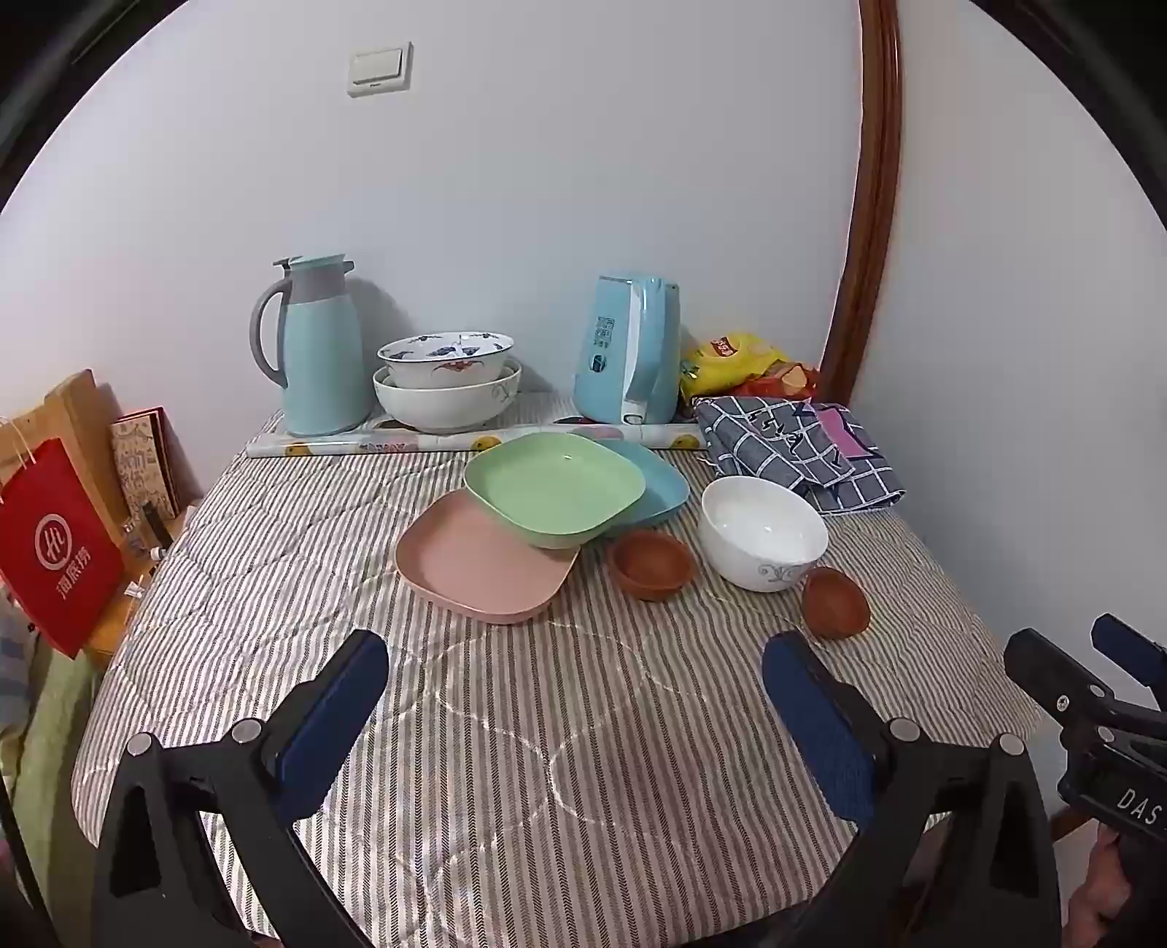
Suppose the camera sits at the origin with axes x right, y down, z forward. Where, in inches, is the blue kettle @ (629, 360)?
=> (2.5, -7.0, 20.6)
